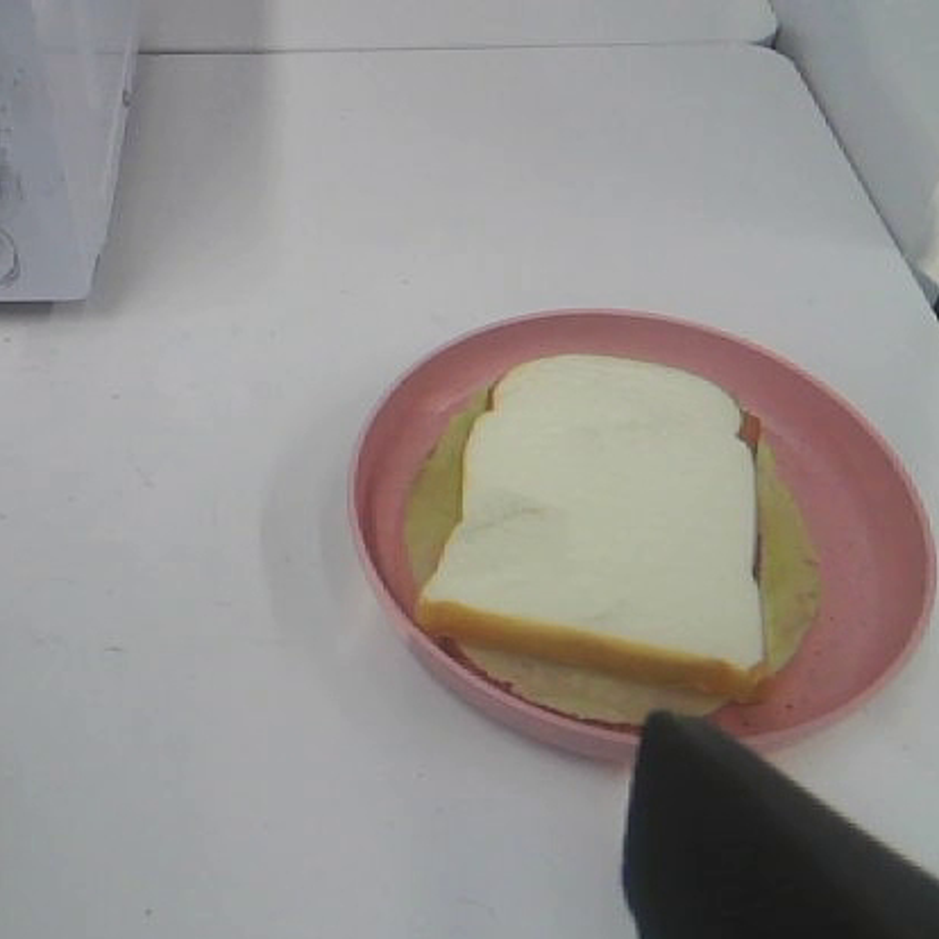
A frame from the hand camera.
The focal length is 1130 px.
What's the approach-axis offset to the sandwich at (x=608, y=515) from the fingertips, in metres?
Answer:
0.261 m
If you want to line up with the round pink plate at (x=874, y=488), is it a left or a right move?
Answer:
right
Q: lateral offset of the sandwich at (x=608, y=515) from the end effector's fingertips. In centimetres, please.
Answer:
11.1 cm to the right
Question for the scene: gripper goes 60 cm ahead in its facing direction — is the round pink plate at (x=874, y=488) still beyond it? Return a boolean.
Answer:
false
